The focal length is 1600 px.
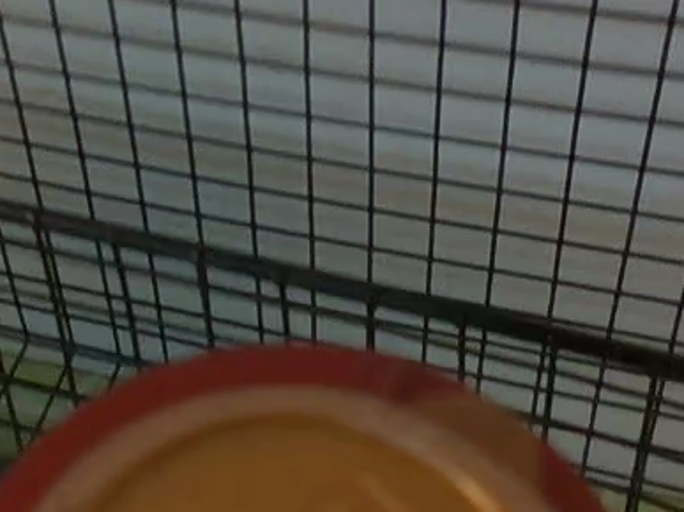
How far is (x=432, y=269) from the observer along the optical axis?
16.67 inches

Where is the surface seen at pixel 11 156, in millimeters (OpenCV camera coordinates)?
(-90, -27, 431)

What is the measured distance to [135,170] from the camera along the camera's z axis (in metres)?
0.423

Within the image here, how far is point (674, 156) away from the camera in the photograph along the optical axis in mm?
372

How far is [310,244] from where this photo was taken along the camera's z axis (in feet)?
1.406

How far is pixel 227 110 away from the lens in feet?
1.305

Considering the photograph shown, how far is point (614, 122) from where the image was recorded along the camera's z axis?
36.7 cm

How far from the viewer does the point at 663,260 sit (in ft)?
1.307

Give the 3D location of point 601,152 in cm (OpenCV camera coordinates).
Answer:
(5.9, -2.4, 37.6)

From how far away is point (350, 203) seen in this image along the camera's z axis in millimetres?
411

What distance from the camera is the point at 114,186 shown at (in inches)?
16.97
